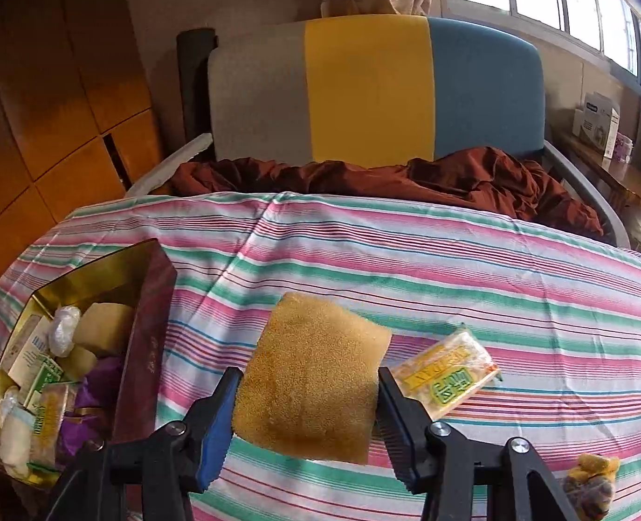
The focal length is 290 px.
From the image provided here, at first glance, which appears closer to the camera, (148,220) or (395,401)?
(395,401)

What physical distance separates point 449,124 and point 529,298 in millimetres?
673

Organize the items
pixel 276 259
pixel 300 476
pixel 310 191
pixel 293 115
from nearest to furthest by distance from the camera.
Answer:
pixel 300 476 → pixel 276 259 → pixel 310 191 → pixel 293 115

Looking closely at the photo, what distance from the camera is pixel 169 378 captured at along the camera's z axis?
21.0 cm

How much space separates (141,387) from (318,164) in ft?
1.25

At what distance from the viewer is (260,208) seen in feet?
1.30

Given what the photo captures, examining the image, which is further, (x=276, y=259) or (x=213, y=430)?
(x=276, y=259)

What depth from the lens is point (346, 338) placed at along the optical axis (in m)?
0.11

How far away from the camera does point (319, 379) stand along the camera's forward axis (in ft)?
0.33

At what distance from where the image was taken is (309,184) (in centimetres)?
43.1

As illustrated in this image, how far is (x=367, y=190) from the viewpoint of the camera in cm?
40.3

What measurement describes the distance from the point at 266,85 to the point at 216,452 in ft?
3.24

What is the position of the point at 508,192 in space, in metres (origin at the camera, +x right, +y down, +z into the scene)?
(0.370, -0.144, 0.467)

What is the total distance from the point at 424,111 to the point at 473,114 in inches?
5.89

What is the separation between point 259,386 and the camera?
10.1cm

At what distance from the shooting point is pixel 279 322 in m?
0.12

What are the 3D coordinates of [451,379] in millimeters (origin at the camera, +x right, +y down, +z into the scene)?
(94, 81, 175)

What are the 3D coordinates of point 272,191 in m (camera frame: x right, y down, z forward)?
(-0.079, -0.117, 0.473)

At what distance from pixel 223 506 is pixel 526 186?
67.0 centimetres

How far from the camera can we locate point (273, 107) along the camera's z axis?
0.84 meters

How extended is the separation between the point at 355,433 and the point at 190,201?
0.46 m

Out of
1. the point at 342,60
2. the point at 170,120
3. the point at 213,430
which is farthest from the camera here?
the point at 170,120

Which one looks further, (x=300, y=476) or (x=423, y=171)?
(x=423, y=171)
